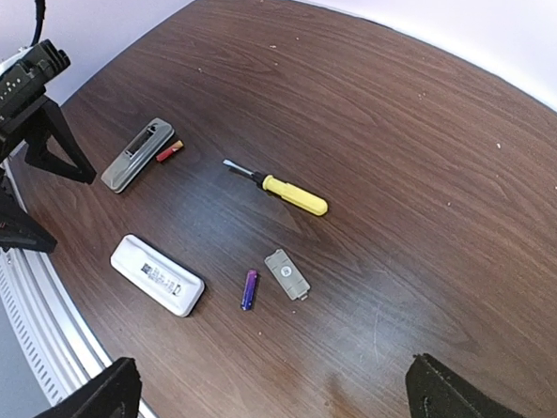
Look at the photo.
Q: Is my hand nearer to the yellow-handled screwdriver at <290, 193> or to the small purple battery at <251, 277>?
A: The small purple battery.
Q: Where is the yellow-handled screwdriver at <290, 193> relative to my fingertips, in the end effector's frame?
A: Right: 2.2 cm, down: 4.4 cm, forward: 28.4 cm.
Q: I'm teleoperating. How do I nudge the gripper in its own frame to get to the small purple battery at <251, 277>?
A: Left: 2.2 cm, down: 11.7 cm, forward: 21.9 cm.
